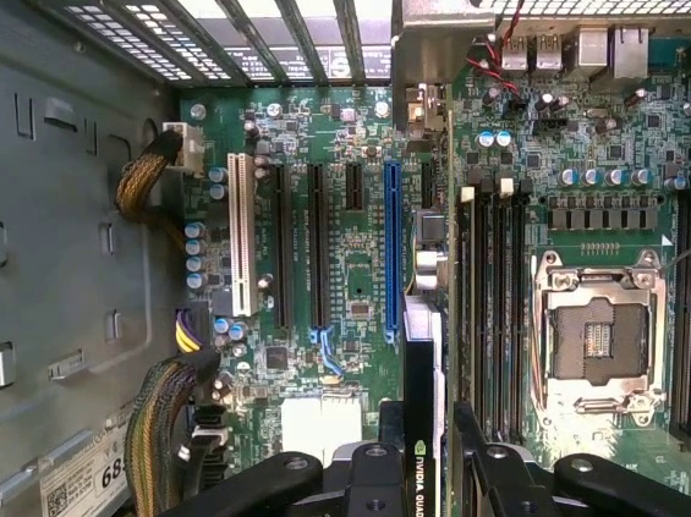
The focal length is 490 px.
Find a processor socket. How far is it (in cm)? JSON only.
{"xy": [599, 328], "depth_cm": 27.1}
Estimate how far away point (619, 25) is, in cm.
22.8
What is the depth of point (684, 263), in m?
0.27
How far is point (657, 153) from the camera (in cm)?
26.4
